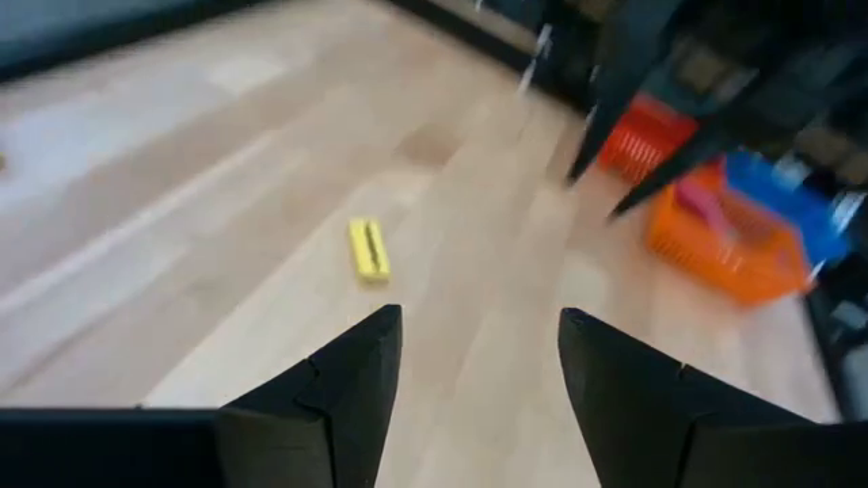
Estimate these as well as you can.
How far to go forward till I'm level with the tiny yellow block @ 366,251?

Around 20.6 cm.

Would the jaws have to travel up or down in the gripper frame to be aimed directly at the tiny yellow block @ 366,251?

Down.

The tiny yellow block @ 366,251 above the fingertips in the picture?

Yes.

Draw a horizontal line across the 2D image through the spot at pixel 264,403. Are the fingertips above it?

Yes.

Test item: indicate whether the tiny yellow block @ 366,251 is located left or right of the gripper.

Left.

